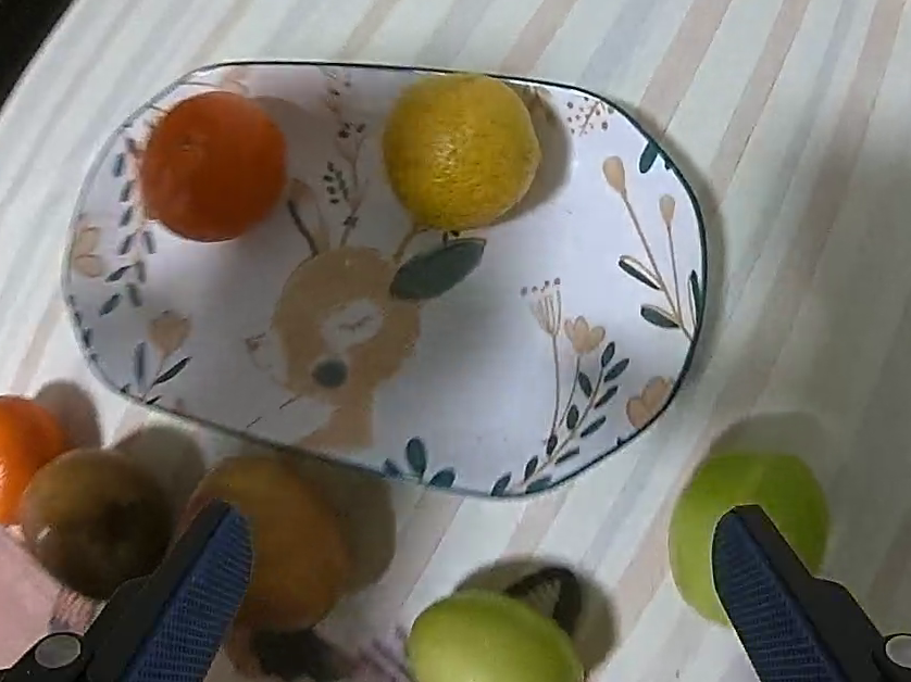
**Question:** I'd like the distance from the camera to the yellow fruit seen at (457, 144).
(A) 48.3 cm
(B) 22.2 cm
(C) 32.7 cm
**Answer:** (B) 22.2 cm

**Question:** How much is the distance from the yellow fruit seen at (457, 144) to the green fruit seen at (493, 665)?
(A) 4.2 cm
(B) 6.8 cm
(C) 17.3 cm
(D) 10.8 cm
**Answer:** (C) 17.3 cm

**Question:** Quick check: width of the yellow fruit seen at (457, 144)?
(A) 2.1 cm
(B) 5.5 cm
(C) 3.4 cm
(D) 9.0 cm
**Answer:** (B) 5.5 cm

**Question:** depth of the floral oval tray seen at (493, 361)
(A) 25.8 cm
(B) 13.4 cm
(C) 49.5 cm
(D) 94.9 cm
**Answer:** (A) 25.8 cm

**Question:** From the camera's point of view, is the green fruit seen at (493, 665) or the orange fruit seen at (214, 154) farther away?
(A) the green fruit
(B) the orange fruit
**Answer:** (B) the orange fruit

